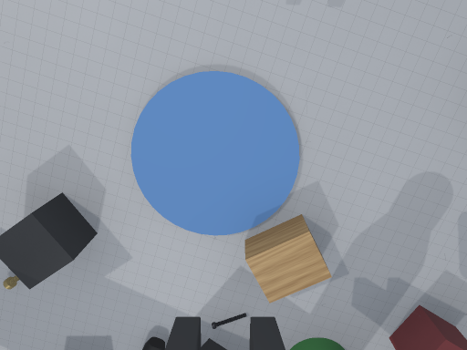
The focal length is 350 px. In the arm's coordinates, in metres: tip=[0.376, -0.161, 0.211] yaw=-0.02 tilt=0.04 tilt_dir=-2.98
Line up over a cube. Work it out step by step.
Cube: at (45, 241)
Where the gripper would land: (233, 199)
Offset right in the picture: about -0.105 m
Offset up in the picture: about -0.015 m
Picture right, in the arm's axes = (cos(yaw), sin(yaw)) = (cos(-0.02), sin(-0.02)) = (1.000, -0.020)
Picture up, in the arm's axes = (-sin(yaw), cos(yaw)) = (0.020, 1.000)
Move = offset right * picture right + offset up * picture up = -0.105 * (1.000, -0.020) + (-0.015) * (0.020, 1.000) = (-0.105, -0.013) m
New position = tip + move = (0.376, -0.161) + (-0.105, -0.013) = (0.271, -0.174) m
Length of the move = sqrt((-0.105)^2 + (-0.013)^2) = 0.106 m
Lined up before the move (within 0.02 m)? 0.106 >= 0.02, so no
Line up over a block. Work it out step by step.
Block: at (285, 259)
Where the gripper would land: (233, 199)
Offset right in the picture: about 0.032 m
Offset up in the picture: about -0.029 m
Picture right, in the arm's axes = (cos(yaw), sin(yaw)) = (cos(-0.02), sin(-0.02)) = (1.000, -0.020)
Picture up, in the arm's axes = (-sin(yaw), cos(yaw)) = (0.020, 1.000)
Move = offset right * picture right + offset up * picture up = 0.032 * (1.000, -0.020) + (-0.029) * (0.020, 1.000) = (0.031, -0.030) m
New position = tip + move = (0.376, -0.161) + (0.031, -0.030) = (0.407, -0.191) m
Length of the move = sqrt(0.031^2 + (-0.030)^2) = 0.043 m
Lined up before the move (within 0.02 m)? 0.043 >= 0.02, so no
